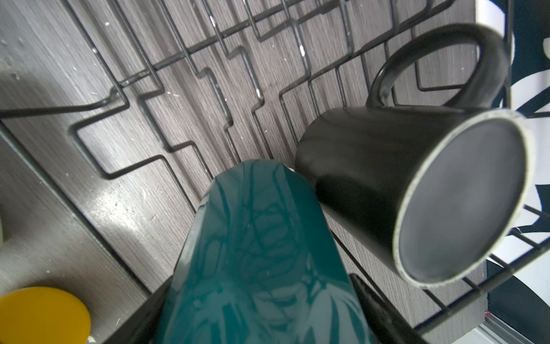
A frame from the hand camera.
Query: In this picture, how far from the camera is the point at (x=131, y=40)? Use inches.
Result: I'd say 5.5 inches.
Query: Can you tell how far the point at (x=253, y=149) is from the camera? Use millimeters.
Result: Maybe 180 millimeters.
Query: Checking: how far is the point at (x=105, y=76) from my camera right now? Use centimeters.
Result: Its depth is about 14.1 centimeters.
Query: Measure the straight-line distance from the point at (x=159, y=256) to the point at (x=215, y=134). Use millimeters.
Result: About 126 millimeters, straight-line.
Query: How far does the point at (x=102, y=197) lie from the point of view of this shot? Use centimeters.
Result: I'd estimate 16.4 centimeters.
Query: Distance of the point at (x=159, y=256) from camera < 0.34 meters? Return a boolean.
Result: true
